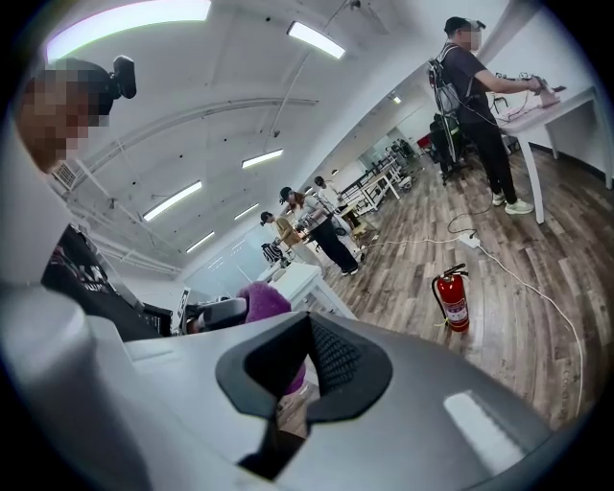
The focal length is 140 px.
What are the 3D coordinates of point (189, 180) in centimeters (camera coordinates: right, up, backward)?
(-299.3, 149.8, -279.5)

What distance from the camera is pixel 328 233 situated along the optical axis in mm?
1974

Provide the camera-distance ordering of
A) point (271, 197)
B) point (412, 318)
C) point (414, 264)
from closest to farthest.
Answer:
1. point (412, 318)
2. point (414, 264)
3. point (271, 197)

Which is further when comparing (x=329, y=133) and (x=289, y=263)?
(x=329, y=133)

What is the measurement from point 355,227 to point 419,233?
135.4 cm

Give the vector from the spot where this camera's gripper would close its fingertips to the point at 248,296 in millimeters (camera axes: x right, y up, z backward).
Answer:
(-64, -10, -45)

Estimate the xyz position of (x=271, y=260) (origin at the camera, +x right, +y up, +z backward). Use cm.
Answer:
(-76.4, -36.6, -275.7)

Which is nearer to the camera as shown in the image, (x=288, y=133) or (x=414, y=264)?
(x=414, y=264)

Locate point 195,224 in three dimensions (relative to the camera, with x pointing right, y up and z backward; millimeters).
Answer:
(-4245, 612, -4470)

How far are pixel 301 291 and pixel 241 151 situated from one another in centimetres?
414.1

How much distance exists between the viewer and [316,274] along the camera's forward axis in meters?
0.847

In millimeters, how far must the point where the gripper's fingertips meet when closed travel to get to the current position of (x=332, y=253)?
1988

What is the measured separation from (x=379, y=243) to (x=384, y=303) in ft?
4.106

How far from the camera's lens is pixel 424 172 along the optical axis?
11.209ft

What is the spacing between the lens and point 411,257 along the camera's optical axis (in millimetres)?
1409

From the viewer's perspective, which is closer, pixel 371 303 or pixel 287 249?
pixel 371 303

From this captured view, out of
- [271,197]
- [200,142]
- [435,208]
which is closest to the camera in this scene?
[435,208]

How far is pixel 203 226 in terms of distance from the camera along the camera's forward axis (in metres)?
4.630

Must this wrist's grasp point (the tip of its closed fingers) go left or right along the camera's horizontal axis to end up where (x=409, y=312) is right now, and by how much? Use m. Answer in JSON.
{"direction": "right", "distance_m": 0.759}

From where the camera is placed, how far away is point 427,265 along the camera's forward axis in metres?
1.147

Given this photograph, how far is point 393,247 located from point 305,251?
143.7 centimetres

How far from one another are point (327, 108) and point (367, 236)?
351.9cm

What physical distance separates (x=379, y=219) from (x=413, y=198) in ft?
2.841

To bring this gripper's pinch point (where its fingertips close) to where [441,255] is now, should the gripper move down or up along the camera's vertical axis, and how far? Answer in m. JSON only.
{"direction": "down", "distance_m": 0.078}

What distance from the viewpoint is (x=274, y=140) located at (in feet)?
12.066

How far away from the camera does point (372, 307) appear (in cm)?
124.8

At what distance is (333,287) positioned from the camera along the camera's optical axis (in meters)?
2.088
